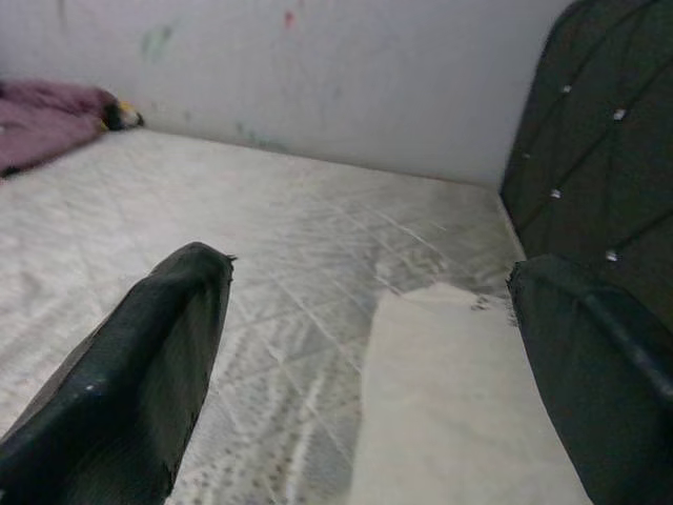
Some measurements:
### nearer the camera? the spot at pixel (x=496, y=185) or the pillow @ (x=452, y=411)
pillow @ (x=452, y=411)

